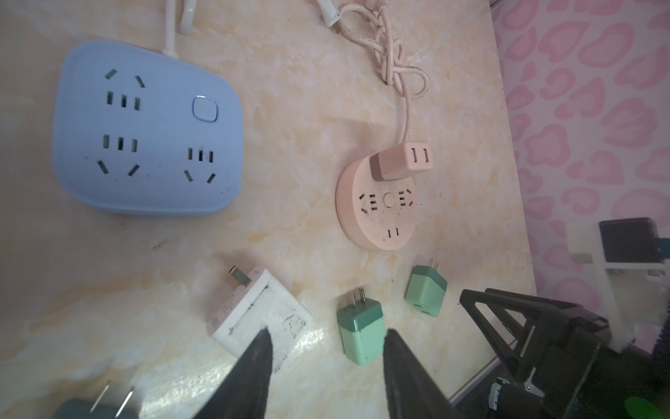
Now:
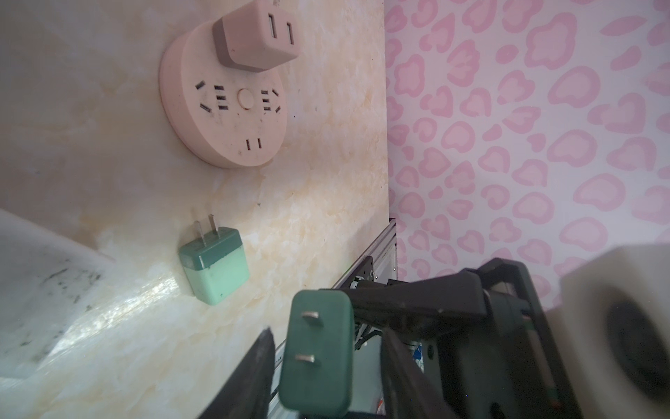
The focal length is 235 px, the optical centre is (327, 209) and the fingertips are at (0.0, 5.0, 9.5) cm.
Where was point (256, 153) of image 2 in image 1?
[395, 239]
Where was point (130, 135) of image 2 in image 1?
[319, 231]
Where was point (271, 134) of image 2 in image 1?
[405, 223]
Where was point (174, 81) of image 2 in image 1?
[346, 196]
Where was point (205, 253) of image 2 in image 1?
[358, 318]
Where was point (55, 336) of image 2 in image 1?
[283, 358]
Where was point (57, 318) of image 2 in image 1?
[286, 346]
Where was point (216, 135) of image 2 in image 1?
[369, 229]
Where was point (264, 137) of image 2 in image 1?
[401, 226]
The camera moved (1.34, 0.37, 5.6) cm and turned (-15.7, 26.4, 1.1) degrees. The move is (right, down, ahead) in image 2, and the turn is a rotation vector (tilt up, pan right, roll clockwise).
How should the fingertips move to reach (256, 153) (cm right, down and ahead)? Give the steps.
In image 1: (395, 239)
Lens distortion: small
Corrected for the turn = (395, 239) rotated by (15.7, -26.4, -1.1) degrees = (284, 173)
Shift in x = 284 - 256 = 28 px
Pixels from centre = 284 - 327 = -43 px
Depth = (focal length * move right - pixels from centre * move ahead) / shift = (235 * 1.34 - (-43) * 5.6) / 28 = (314.9 - (-240.8)) / 28 = 555.7 / 28 = 19.8 cm
Right of the camera ≈ -6.0 cm
Down from the camera ≈ -4.5 cm
From the fingertips = (right, down, depth) - fingertips = (-6.0, -4.5, 19.8) - (0.0, 5.0, 9.5) = (-6.0, -9.5, 10.3) cm
Is that point where the fingertips would close? no
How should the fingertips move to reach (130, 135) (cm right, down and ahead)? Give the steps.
In image 1: (319, 231)
Lens distortion: small
Corrected for the turn = (319, 231) rotated by (15.7, -26.4, -1.1) degrees = (198, 165)
Shift in x = 198 - 130 = 68 px
Pixels from centre = 198 - 327 = -129 px
Depth = (focal length * move right - pixels from centre * move ahead) / shift = (235 * 1.34 - (-129) * 5.6) / 68 = (314.9 - (-722.4)) / 68 = 1037.3 / 68 = 15.3 cm
Right of the camera ≈ -12.9 cm
Down from the camera ≈ -4.5 cm
From the fingertips = (right, down, depth) - fingertips = (-12.9, -4.5, 15.3) - (0.0, 5.0, 9.5) = (-12.9, -9.5, 5.8) cm
Is that point where the fingertips would close? no
